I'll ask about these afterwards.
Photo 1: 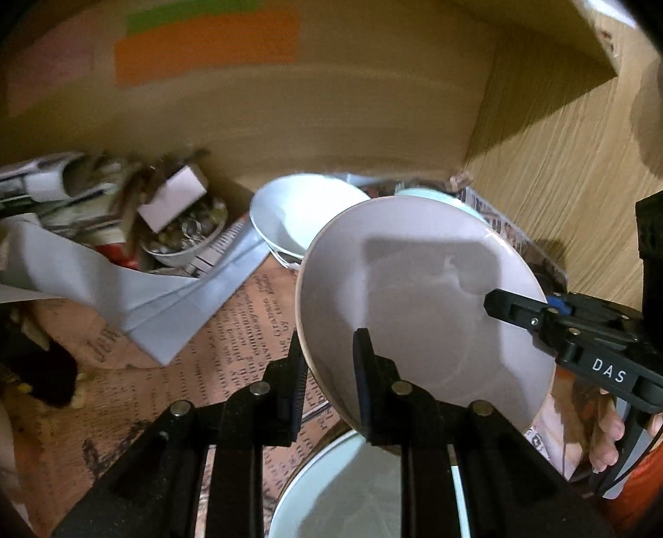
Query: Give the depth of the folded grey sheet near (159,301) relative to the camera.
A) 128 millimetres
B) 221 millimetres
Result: B
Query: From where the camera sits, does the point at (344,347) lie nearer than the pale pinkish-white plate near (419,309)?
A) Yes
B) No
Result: A
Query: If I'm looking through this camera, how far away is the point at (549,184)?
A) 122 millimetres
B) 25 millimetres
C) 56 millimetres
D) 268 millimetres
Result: D
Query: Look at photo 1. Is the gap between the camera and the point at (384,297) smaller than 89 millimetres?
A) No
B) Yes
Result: A
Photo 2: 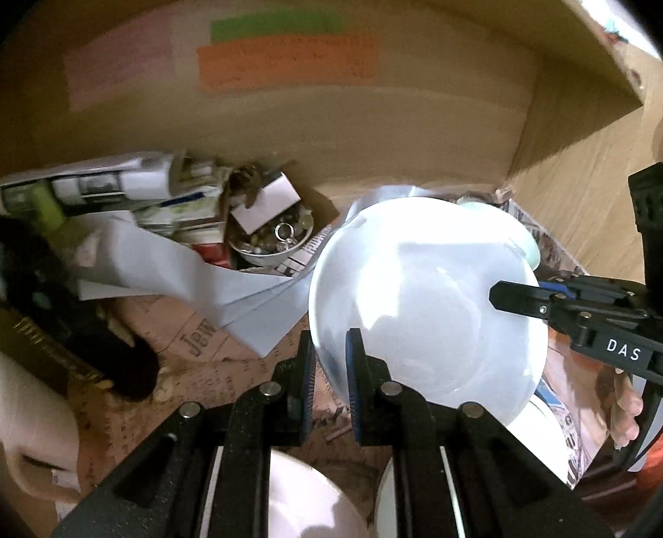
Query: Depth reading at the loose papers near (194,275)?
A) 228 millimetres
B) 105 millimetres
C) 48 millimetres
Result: A
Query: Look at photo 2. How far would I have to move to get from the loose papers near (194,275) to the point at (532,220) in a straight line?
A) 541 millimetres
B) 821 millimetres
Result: A
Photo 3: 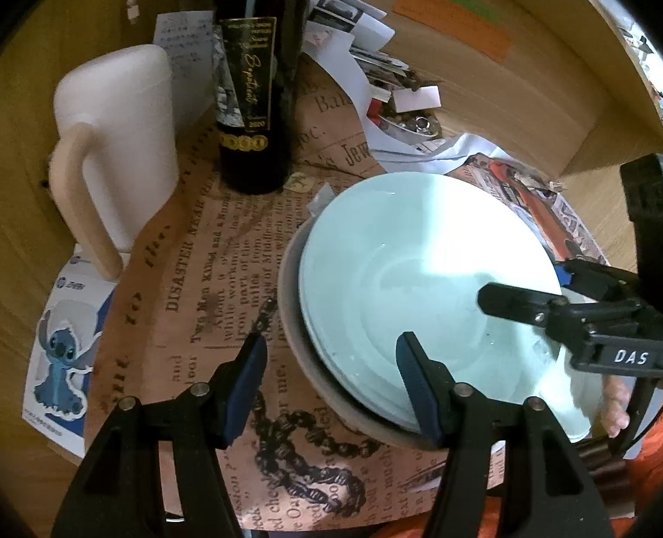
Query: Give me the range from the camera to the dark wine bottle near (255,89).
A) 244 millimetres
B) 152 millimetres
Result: B
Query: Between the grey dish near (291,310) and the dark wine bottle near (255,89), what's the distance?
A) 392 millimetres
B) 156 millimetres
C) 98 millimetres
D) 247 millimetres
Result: B
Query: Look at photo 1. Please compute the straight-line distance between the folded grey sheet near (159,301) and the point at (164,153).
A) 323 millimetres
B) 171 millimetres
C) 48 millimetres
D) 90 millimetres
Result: B
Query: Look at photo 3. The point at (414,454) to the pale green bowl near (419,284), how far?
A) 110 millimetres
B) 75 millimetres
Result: A
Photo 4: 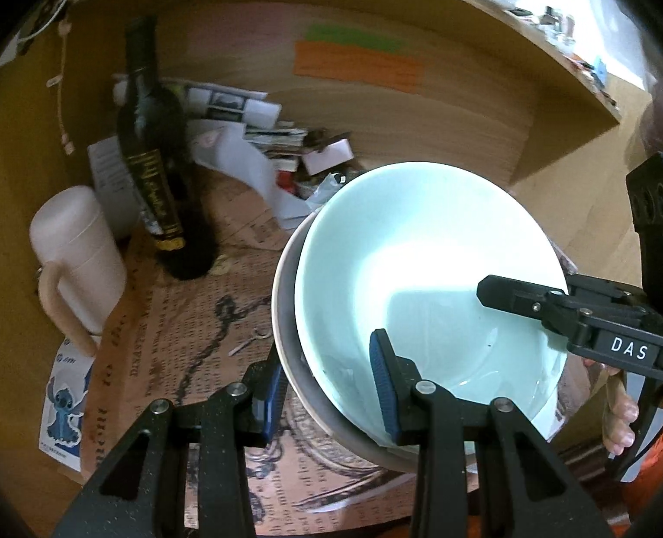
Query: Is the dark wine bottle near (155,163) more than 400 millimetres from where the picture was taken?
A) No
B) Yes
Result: A
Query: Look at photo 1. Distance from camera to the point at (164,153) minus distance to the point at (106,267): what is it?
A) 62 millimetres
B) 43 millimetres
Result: A
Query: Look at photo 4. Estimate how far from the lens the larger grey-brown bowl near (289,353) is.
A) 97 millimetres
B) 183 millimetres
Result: A
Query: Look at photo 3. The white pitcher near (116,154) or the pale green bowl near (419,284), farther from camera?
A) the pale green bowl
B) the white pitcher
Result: A
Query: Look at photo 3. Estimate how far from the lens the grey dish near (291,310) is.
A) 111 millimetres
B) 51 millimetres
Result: A
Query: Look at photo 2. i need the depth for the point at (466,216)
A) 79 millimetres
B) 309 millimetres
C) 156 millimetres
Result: C
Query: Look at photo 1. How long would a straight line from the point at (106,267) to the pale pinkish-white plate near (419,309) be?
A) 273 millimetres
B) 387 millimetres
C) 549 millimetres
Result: A
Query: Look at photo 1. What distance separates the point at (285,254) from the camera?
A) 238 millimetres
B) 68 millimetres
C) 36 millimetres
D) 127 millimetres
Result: A
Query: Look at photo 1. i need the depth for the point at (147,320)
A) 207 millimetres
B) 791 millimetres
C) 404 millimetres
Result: A
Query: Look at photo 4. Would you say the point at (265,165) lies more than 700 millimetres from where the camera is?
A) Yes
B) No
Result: B
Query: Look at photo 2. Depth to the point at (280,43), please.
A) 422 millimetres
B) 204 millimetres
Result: B
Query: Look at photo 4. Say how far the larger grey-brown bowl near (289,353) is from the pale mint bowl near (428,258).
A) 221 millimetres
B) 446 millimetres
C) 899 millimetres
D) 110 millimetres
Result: D
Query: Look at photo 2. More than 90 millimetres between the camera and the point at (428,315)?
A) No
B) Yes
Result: B
